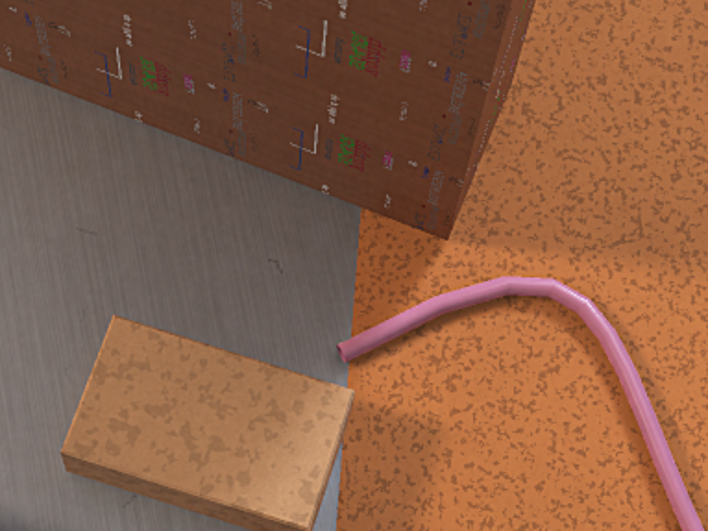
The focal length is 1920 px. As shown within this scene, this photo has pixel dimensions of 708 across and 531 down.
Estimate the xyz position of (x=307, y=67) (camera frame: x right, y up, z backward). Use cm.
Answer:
(-1.2, 5.2, -50.9)

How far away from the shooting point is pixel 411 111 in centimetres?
50.8

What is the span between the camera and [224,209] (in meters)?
0.577

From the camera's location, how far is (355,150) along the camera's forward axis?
0.544 meters

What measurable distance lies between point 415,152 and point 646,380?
0.101 m

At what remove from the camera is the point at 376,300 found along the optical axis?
0.569 meters

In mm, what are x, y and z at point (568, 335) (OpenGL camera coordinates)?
(64, -21, -568)

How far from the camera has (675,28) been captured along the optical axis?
60.7 centimetres

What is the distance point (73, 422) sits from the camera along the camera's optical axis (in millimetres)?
529

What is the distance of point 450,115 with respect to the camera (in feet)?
1.646

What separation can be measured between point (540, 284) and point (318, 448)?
8.7 centimetres

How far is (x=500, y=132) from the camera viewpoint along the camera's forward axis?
59.1 centimetres

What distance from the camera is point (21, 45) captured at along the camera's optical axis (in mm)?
568

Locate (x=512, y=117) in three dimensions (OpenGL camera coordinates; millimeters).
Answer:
(49, 46, -593)
